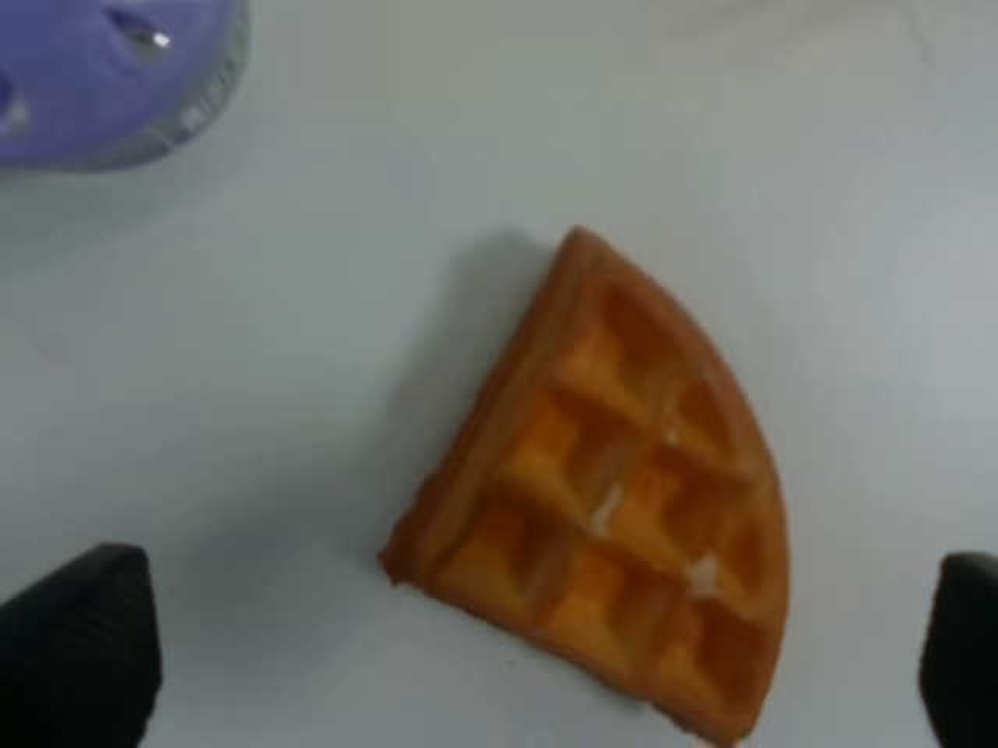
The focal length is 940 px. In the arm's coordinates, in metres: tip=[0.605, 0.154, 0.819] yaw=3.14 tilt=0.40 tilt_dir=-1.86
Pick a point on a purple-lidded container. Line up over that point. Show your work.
Purple-lidded container: at (111, 78)
Where the gripper would land: (492, 536)
Gap right in the image: about -0.059 m
Gap up in the image: about 0.075 m
Image right, in the arm's axes = (cos(yaw), sin(yaw)) = (cos(3.14), sin(3.14)) = (-1.000, 0.002)
Image up, in the arm's axes = (-sin(yaw), cos(yaw)) = (-0.002, -1.000)
Move = gap right * image right + gap up * image up = -0.059 * (-1.000, 0.002) + 0.075 * (-0.002, -1.000) = (0.059, -0.075) m
Goal = tip + move = (0.605, 0.154) + (0.059, -0.075) = (0.664, 0.079) m
Length of the move = sqrt(0.059^2 + (-0.075)^2) = 0.095 m
Lined up already (within 0.02 m)? 0.095 >= 0.02, so no
